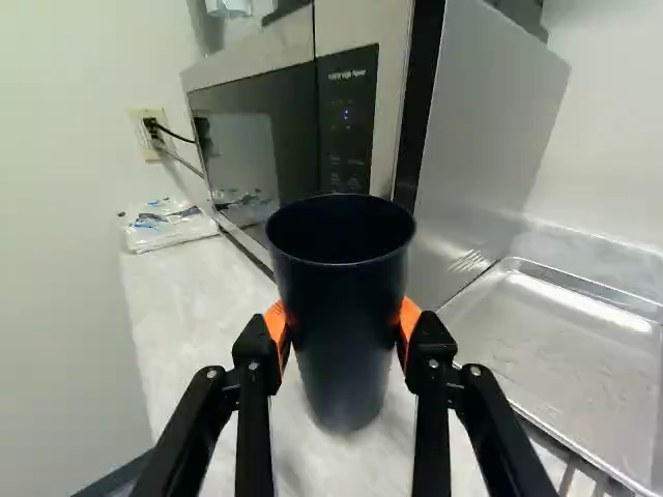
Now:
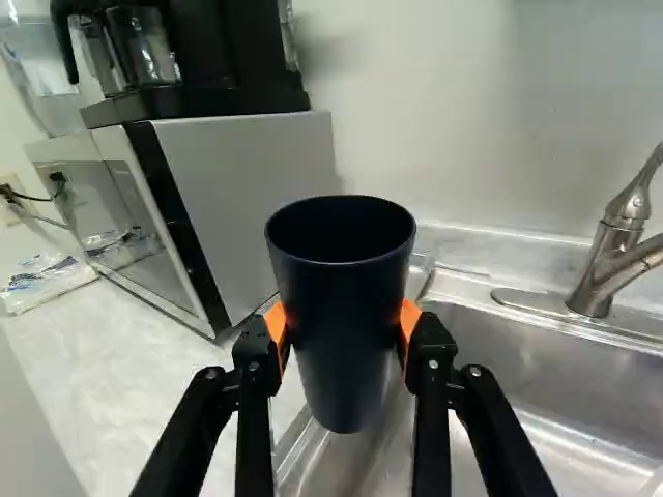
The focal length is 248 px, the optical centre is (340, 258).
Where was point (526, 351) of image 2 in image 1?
out of view
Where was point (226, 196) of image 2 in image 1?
[461, 146]
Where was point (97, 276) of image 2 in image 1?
[220, 233]
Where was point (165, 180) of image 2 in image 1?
[421, 87]
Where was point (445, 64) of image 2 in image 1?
out of view
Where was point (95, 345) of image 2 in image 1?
[212, 311]
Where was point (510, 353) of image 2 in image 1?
out of view
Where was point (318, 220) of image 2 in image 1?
moved
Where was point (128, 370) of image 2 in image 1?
hidden
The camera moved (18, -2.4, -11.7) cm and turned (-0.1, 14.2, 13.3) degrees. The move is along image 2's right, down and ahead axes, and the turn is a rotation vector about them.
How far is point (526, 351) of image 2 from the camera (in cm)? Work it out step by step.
In image 1: out of view, so can't triangulate
Estimated depth ≈ 41.9 cm
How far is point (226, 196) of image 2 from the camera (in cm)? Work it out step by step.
In image 1: (461, 146)
Lens distortion: small
With the camera's turn undone = (461, 146) rotated by (0.1, -14.2, -13.3) degrees = (366, 137)
Parallax in x = 366 − 226 = 140 px
Pixels from centre = 366 − 340 = 26 px
Depth = (focal length × move right − pixels from centre × move ahead) ÷ parallax = (248 × 18 − 26 × (-11.7)) ÷ 140 = (4464 − (-304.2)) ÷ 140 = 4768.2 ÷ 140 = 34.1 cm
